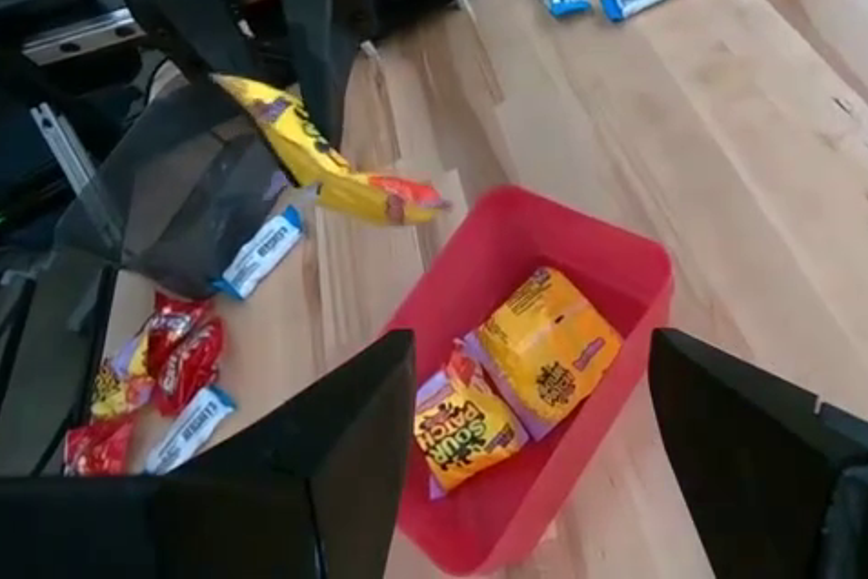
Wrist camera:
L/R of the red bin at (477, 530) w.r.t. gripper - left
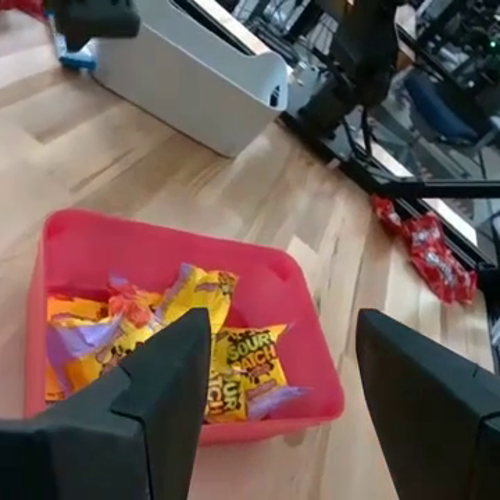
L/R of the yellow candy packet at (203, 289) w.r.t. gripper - left
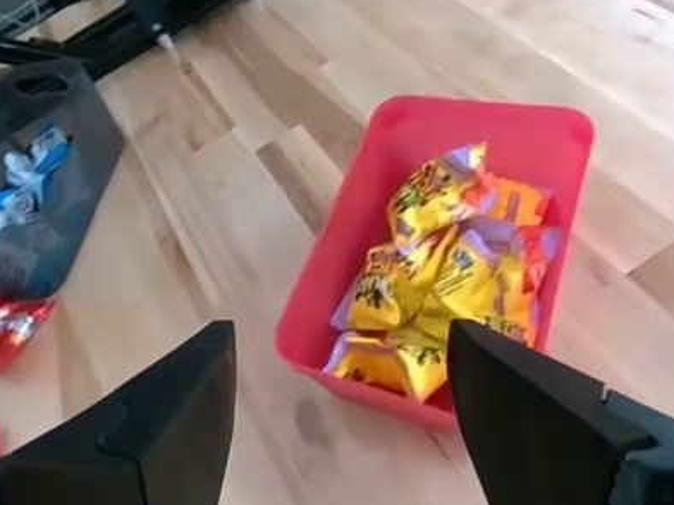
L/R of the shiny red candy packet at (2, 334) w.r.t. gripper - left
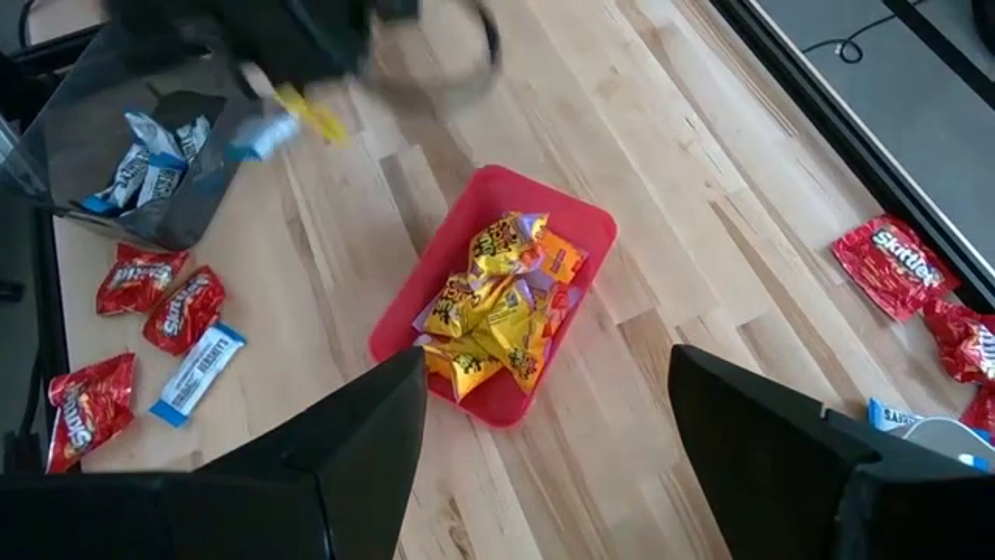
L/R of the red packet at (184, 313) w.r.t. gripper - left
